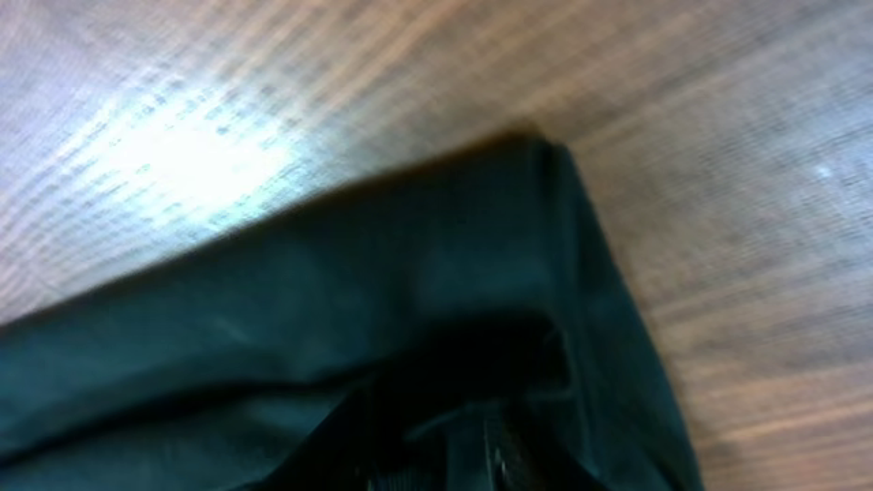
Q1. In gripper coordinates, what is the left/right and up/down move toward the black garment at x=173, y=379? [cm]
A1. left by 8.1 cm, down by 2.5 cm

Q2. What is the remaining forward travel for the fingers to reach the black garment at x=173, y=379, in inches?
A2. about 1.4 in

